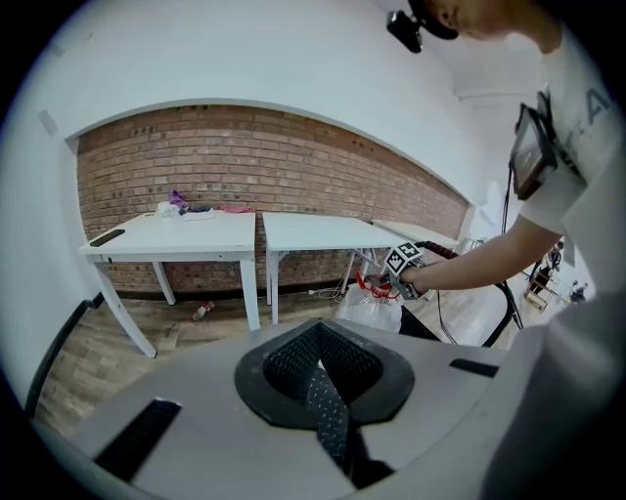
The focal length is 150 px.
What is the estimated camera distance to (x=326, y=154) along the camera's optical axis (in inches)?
37.88

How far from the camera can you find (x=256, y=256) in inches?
42.81

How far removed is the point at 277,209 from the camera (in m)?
1.008

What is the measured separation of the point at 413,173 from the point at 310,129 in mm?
1176

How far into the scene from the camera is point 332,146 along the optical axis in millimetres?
950

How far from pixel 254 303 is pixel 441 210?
8.551ft

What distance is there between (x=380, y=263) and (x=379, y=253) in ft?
0.532

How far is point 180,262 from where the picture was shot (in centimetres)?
87.7

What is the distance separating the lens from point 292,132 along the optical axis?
2.698 ft

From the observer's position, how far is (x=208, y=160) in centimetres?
71.4

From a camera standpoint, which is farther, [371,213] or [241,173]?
[371,213]

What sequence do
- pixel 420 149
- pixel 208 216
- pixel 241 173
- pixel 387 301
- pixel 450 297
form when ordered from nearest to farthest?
pixel 387 301
pixel 208 216
pixel 241 173
pixel 420 149
pixel 450 297

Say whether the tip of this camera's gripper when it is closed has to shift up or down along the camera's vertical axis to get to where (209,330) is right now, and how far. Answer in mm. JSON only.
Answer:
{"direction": "down", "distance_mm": 522}

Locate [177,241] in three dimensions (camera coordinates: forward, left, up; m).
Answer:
(0.387, 0.460, 0.025)

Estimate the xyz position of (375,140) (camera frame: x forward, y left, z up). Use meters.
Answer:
(0.944, -0.460, 0.846)

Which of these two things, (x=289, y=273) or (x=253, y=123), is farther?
(x=289, y=273)

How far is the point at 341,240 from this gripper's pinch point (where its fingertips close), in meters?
0.551

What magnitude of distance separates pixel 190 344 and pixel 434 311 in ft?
7.190

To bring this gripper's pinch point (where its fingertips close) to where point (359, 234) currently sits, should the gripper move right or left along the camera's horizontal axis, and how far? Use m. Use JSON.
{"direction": "right", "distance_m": 0.230}

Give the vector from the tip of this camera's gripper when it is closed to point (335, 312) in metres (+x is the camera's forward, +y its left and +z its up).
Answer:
(1.100, -0.160, -0.490)

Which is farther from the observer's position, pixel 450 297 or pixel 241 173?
pixel 450 297

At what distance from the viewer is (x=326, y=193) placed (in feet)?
3.576

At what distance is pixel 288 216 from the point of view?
0.951 m

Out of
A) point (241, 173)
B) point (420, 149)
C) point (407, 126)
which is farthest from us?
point (420, 149)

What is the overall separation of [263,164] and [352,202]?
0.755 m

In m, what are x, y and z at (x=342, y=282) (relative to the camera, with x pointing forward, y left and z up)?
(1.551, -0.293, -0.362)

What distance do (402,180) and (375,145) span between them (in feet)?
1.608
